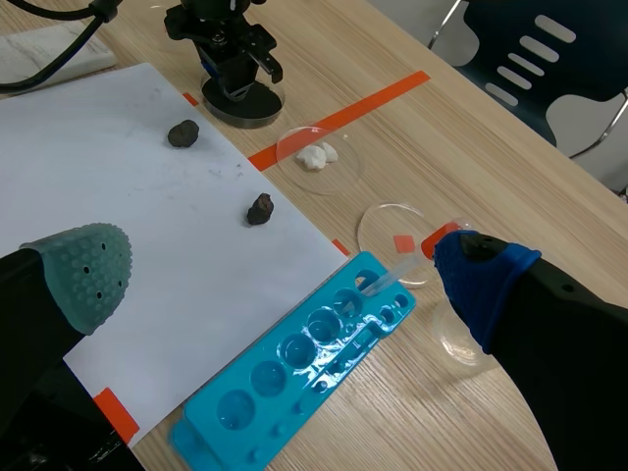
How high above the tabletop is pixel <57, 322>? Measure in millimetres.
It's 194 mm up.
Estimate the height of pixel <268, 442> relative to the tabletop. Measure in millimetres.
Its height is 55 mm.
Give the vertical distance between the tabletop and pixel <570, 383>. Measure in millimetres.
Its height is 227 mm.
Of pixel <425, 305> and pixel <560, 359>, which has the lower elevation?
It's pixel <425, 305>.
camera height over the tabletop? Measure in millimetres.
It's 287 mm up.
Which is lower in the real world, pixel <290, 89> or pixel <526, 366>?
Pixel <290, 89> is lower.
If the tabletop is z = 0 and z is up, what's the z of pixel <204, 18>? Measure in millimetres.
It's 90 mm up.
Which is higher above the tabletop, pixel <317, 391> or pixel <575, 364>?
It's pixel <575, 364>.
